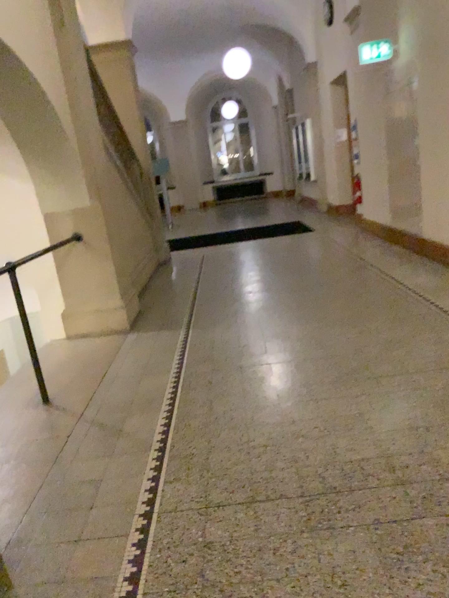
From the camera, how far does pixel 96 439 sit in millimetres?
2695

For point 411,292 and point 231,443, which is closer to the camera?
point 231,443

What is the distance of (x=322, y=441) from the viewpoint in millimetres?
2377

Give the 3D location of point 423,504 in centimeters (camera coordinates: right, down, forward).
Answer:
(75, 80, 187)

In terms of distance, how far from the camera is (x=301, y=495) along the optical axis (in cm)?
202

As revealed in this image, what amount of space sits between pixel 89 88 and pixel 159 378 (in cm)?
277

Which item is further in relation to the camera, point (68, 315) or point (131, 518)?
point (68, 315)

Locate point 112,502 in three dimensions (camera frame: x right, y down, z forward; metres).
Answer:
(-0.48, 0.91, 2.15)

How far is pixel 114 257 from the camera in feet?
14.9

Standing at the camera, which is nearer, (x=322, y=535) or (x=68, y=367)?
(x=322, y=535)

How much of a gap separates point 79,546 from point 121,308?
2.85 m

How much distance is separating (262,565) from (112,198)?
391 cm

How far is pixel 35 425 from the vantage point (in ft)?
9.76

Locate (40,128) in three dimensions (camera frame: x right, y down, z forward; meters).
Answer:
(-1.47, -1.31, 3.96)

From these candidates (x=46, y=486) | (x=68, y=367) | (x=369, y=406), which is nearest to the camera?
(x=46, y=486)

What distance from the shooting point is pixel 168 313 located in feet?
16.0

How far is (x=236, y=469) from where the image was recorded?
89.0 inches

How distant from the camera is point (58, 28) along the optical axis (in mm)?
3959

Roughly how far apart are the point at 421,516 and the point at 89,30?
5.07m

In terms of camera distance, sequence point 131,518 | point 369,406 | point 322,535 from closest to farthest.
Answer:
point 322,535
point 131,518
point 369,406

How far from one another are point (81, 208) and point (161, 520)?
309 centimetres

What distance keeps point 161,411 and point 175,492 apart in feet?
2.63

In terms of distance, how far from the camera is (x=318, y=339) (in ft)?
12.1
